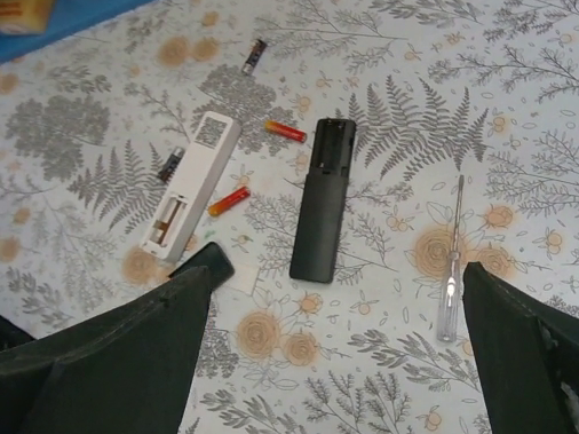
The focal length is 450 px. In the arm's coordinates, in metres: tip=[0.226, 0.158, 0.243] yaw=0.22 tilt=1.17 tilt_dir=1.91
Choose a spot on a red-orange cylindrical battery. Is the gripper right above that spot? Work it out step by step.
Red-orange cylindrical battery: at (222, 205)
Going straight down, the gripper lands at: (418, 320)
Error right in the image ~ -0.178 m
Error up in the image ~ 0.107 m
Image right, in the arm's axes = (cos(yaw), sin(yaw)) = (cos(0.22), sin(0.22)) = (0.976, 0.218)
Image up, in the arm's axes = (-sin(yaw), cos(yaw)) = (-0.218, 0.976)
Move = error right * image right + error up * image up = -0.178 * (0.976, 0.218) + 0.107 * (-0.218, 0.976) = (-0.197, 0.066) m
New position = tip + move = (0.226, 0.158) + (-0.197, 0.066) = (0.029, 0.224) m
Length of the move = sqrt((-0.197)**2 + 0.066**2) = 0.208 m
Lined up (within 0.02 m)? 0.208 >= 0.02, so no
